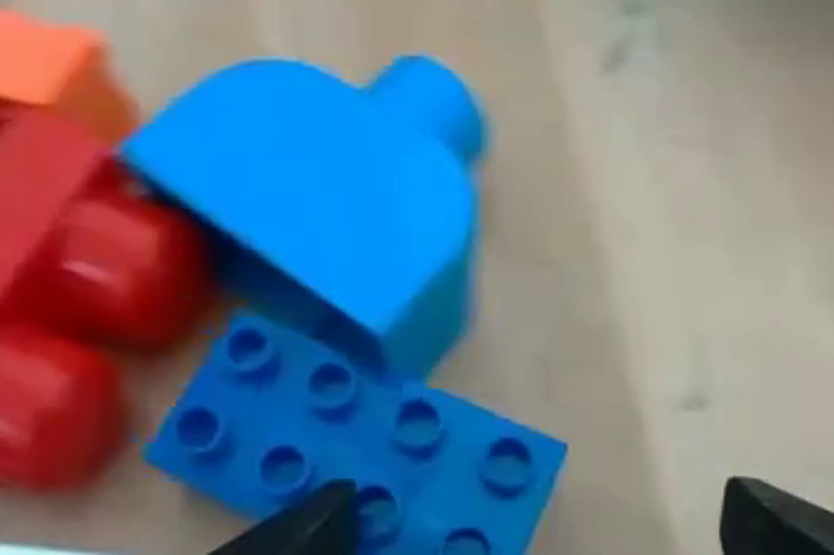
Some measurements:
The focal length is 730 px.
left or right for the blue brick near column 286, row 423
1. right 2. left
2. left
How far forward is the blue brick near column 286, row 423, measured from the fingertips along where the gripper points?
0.9 centimetres
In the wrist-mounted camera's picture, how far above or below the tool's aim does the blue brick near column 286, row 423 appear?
Up: 1.0 centimetres
